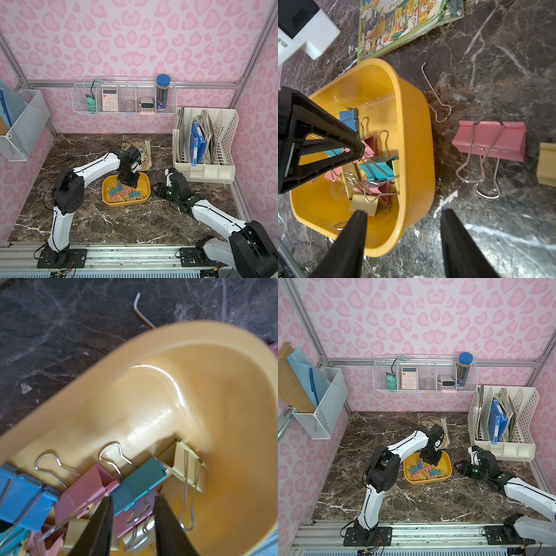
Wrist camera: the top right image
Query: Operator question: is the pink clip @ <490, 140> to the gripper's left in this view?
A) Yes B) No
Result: B
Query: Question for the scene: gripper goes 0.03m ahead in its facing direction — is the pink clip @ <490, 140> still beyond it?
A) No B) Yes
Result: B
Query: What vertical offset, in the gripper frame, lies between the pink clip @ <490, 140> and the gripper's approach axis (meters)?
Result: 0.011m up
